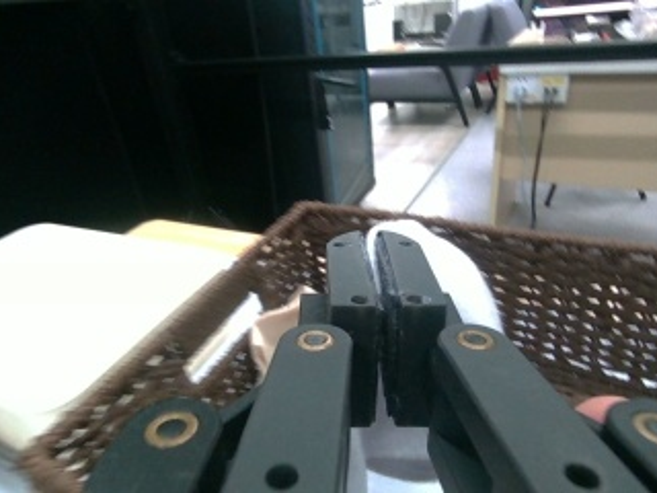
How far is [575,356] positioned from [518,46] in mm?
869

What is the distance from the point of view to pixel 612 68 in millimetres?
1192

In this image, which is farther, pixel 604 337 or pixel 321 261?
pixel 321 261

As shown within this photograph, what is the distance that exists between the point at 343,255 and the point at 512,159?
4.916 ft

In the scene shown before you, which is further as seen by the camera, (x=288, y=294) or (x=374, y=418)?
(x=288, y=294)

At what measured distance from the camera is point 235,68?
1349 mm

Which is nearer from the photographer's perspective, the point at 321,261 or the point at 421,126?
the point at 321,261

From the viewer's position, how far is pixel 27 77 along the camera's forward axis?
3.744ft

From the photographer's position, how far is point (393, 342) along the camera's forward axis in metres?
0.083

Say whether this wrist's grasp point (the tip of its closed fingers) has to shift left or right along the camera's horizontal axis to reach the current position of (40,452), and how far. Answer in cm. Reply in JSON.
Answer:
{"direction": "left", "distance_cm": 13.4}

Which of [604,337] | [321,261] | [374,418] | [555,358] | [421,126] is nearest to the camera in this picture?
[374,418]

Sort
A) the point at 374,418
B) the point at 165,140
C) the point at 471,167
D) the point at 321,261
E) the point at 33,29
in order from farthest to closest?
1. the point at 471,167
2. the point at 165,140
3. the point at 33,29
4. the point at 321,261
5. the point at 374,418

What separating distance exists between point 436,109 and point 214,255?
3.512 metres

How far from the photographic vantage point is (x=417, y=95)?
10.119 ft

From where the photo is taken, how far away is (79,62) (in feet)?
4.119

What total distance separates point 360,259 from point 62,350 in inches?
14.20

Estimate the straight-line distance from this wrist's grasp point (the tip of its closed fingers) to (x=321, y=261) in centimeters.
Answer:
28.6

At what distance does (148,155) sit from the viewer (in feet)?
4.946

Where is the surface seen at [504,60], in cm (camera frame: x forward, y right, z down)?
(100.1, 39.7, -42.1)

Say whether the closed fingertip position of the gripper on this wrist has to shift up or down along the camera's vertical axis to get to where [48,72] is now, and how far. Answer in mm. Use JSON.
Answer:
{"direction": "up", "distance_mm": 472}

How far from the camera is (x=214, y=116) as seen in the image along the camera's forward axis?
1.503 meters

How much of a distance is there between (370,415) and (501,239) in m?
0.255

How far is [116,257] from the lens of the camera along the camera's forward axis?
49.0 centimetres

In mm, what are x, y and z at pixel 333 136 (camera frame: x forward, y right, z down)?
(1670, 20, -411)

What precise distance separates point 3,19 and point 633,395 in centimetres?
141.4

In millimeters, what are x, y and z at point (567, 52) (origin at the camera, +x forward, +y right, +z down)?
(938, 509, -413)

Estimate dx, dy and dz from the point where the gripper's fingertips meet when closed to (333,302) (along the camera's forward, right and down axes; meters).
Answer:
(-0.030, -0.009, 0.002)
